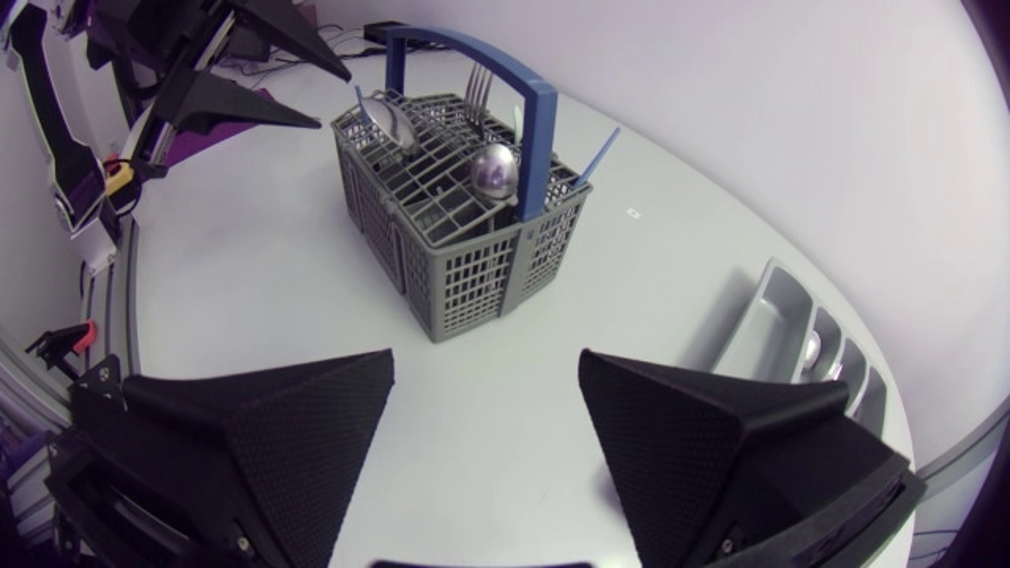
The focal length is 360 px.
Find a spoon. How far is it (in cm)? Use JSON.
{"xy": [494, 163], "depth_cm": 20.5}
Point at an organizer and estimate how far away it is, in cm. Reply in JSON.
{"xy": [788, 341], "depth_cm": 31.2}
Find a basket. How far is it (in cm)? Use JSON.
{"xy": [466, 213], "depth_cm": 22.2}
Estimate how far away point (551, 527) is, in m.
0.206
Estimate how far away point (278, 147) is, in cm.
49.6
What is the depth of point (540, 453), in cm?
24.6
